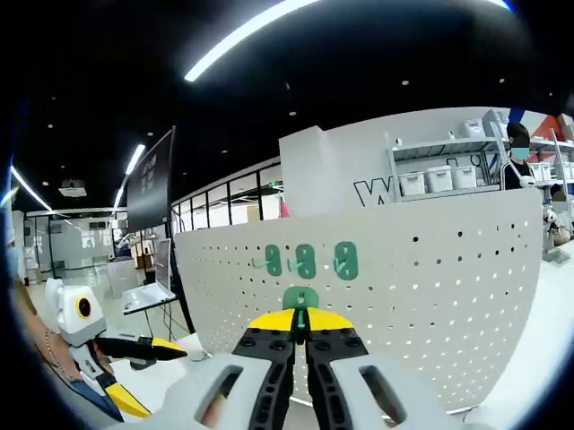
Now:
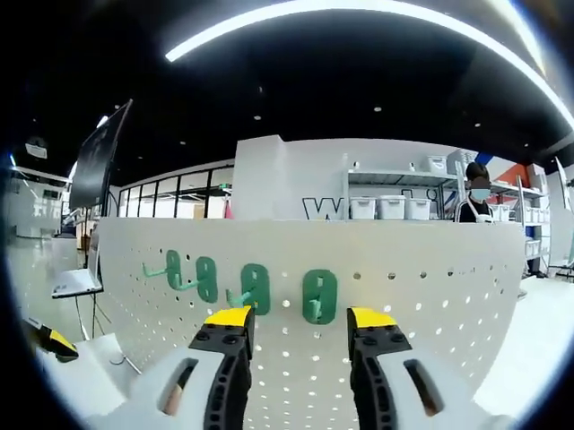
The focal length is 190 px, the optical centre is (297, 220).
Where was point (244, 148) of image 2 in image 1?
[286, 144]
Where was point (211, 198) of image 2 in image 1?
[263, 197]
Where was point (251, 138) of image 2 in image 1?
[291, 134]
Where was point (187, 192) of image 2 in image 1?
[238, 196]
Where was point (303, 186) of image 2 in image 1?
[352, 171]
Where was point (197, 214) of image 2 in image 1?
[252, 216]
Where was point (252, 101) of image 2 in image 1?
[284, 99]
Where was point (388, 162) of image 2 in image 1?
[428, 134]
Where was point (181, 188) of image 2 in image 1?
[232, 193]
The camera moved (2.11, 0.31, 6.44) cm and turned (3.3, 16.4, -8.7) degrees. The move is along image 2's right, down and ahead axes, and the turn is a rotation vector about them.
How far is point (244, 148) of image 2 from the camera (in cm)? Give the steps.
Same point in image 1: (286, 144)
Lens distortion: too large to triangulate
Depth by eye: about 283.2 cm
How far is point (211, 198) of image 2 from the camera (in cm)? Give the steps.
Same point in image 1: (263, 197)
Lens distortion: too large to triangulate
Depth by eye: about 366.1 cm
